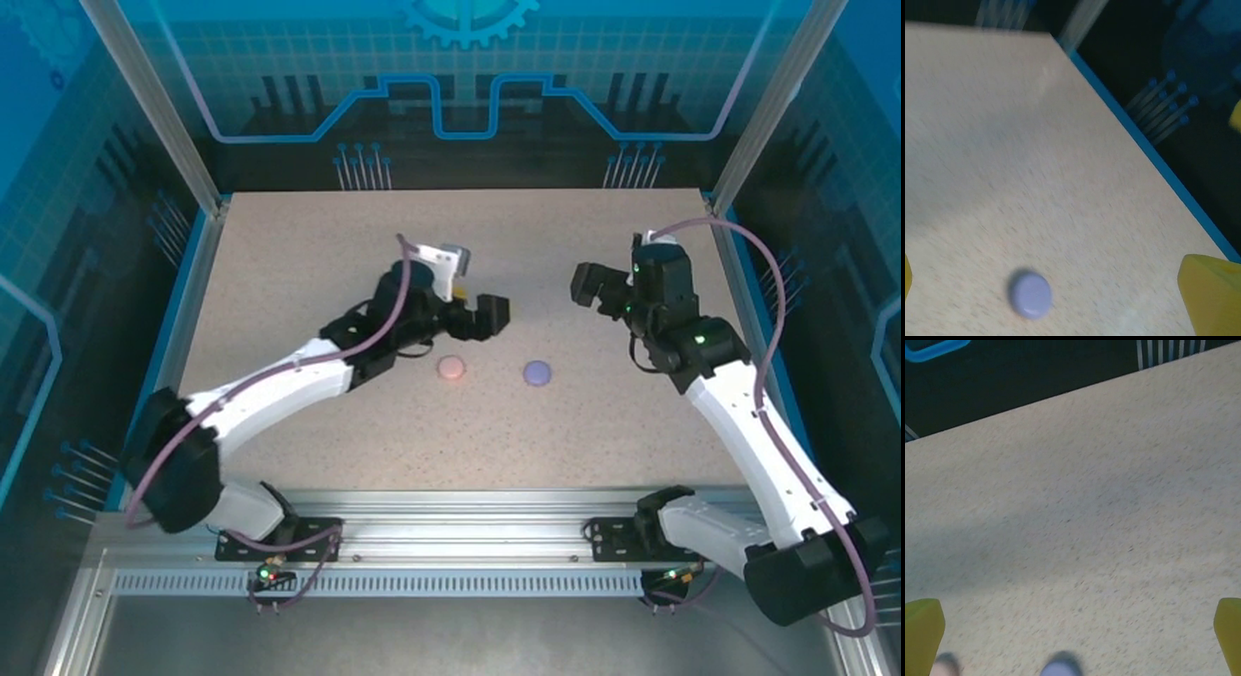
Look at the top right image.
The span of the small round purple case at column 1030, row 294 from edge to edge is 5.5 cm.
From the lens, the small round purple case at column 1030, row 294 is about 30.5 cm away.
